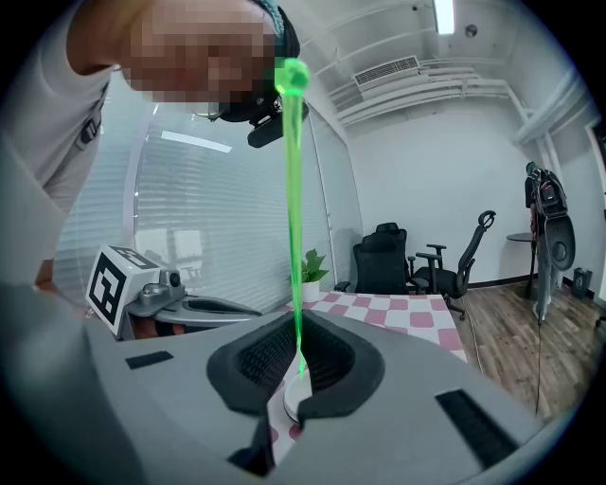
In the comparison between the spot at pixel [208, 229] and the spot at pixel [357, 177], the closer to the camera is the spot at pixel [208, 229].
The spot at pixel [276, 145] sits 0.73m from the camera.
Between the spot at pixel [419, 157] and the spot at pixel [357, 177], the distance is 1.00m.
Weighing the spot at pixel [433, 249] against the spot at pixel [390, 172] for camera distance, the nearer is the spot at pixel [433, 249].
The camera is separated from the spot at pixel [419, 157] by 1.54m.
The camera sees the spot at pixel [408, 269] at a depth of 1.65m.
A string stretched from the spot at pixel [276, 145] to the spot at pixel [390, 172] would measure 1.88m.
